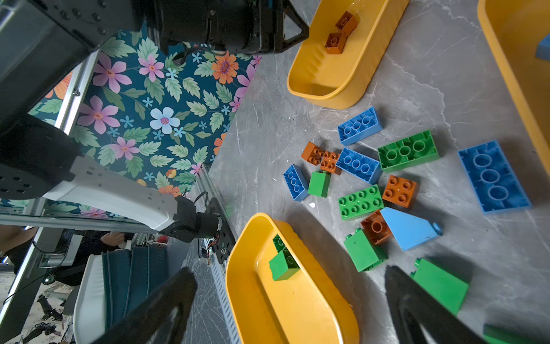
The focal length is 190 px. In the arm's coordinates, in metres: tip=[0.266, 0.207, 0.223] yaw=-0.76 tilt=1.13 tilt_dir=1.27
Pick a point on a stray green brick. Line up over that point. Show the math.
Stray green brick: pixel (367, 254)
Where the gripper would land: (405, 271)
Error right in the picture ~ -0.030 m
Error up in the picture ~ 0.018 m
Picture right, in the arm's axes = (cos(yaw), sin(yaw)) = (cos(-0.76), sin(-0.76)) = (0.725, -0.689)
Picture up, in the arm's axes = (-sin(yaw), cos(yaw)) = (0.689, 0.725)
Move = error right * picture right + error up * picture up = -0.030 * (0.725, -0.689) + 0.018 * (0.689, 0.725) = (-0.009, 0.034) m
Goal = tip + move = (0.266, 0.207) + (-0.009, 0.034) = (0.257, 0.241) m
Distance to move = sqrt((-0.009)**2 + 0.034**2) = 0.035 m
Already lined up (within 0.02 m)? 0.035 >= 0.02, so no
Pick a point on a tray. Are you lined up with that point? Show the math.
Tray: pixel (298, 310)
Where the gripper would land: (405, 271)
Error right in the picture ~ -0.172 m
Error up in the picture ~ -0.051 m
Picture right, in the arm's axes = (cos(yaw), sin(yaw)) = (cos(-0.76), sin(-0.76)) = (0.725, -0.689)
Picture up, in the arm's axes = (-sin(yaw), cos(yaw)) = (0.689, 0.725)
Move = error right * picture right + error up * picture up = -0.172 * (0.725, -0.689) + (-0.051) * (0.689, 0.725) = (-0.160, 0.082) m
Goal = tip + move = (0.266, 0.207) + (-0.160, 0.082) = (0.106, 0.289) m
Distance to move = sqrt((-0.160)**2 + 0.082**2) = 0.180 m
Lined up (within 0.02 m)? 0.180 >= 0.02, so no
